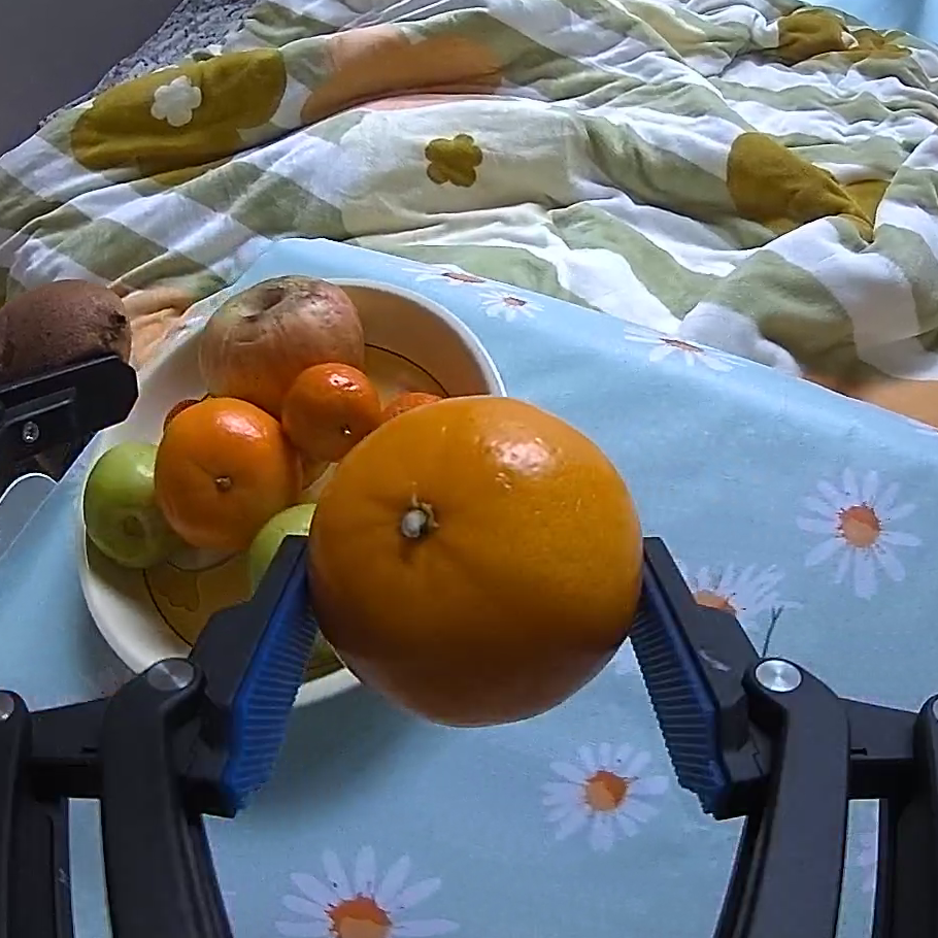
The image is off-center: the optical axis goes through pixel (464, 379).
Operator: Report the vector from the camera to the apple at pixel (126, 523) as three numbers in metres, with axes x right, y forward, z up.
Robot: (-0.139, 0.228, -0.053)
